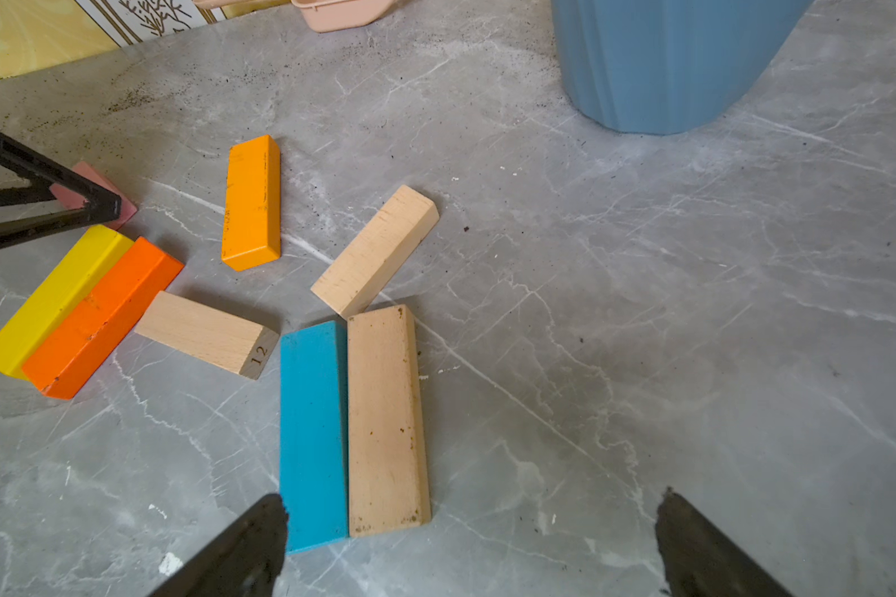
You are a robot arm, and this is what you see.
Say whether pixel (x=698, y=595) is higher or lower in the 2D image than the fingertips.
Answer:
In the 2D image, pixel (x=698, y=595) appears lower than the fingertips.
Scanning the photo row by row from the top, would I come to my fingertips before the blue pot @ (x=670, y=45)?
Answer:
No.
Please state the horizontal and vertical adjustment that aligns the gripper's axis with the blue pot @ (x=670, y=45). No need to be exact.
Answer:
It's 9 cm right and 11 cm up in the gripper's frame.
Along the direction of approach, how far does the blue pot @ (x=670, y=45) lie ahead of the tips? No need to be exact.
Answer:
13 cm along the approach axis.
